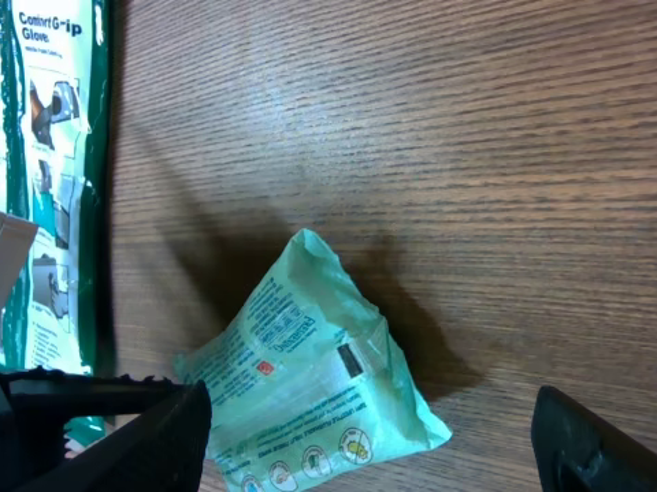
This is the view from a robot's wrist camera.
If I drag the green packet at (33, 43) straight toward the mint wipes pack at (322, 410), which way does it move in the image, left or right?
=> Right
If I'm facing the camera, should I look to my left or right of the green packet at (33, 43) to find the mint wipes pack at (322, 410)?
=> Left
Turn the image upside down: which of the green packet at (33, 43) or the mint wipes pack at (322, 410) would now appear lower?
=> The green packet
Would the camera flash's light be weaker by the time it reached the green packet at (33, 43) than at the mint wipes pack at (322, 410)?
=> Yes
